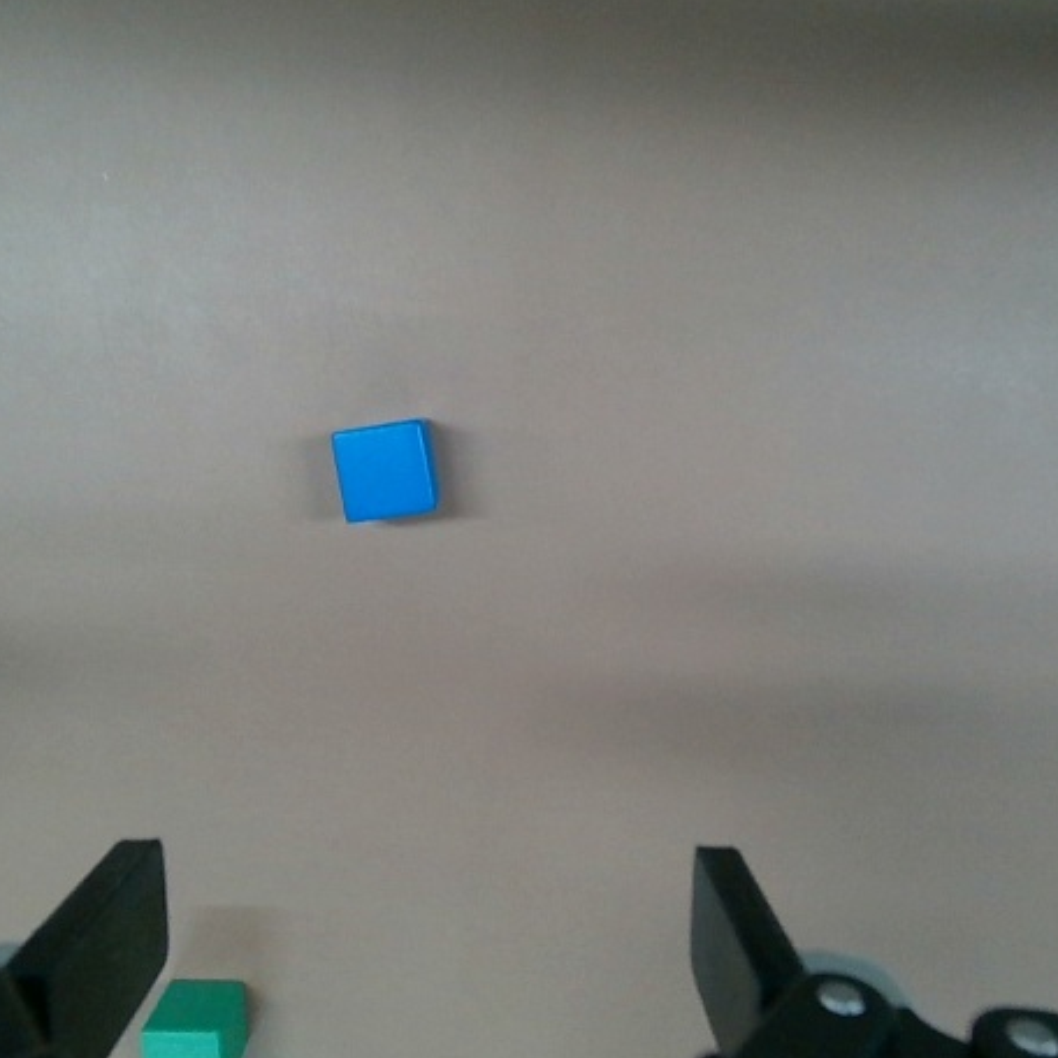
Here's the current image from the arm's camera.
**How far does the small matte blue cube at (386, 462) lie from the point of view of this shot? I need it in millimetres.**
roughly 481 mm

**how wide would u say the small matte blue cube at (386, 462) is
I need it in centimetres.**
roughly 5.1 cm

